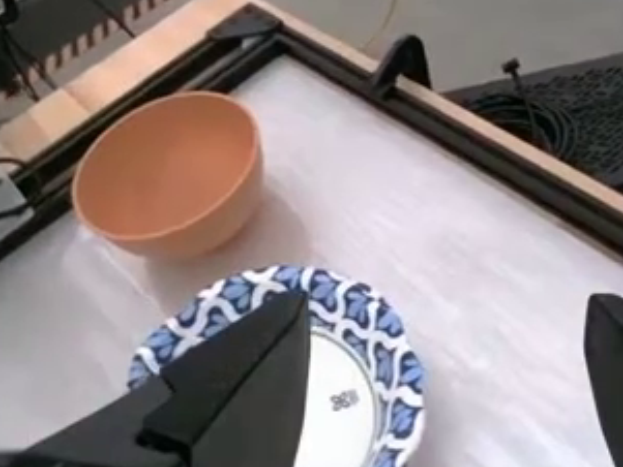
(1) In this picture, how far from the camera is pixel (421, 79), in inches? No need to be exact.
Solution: Approximately 25 inches
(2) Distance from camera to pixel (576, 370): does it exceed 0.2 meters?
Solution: Yes
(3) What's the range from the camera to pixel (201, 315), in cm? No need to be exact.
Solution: Approximately 46 centimeters
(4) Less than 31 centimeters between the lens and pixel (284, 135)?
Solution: No
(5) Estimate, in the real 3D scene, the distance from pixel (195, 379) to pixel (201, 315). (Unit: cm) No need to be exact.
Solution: Approximately 39 centimeters
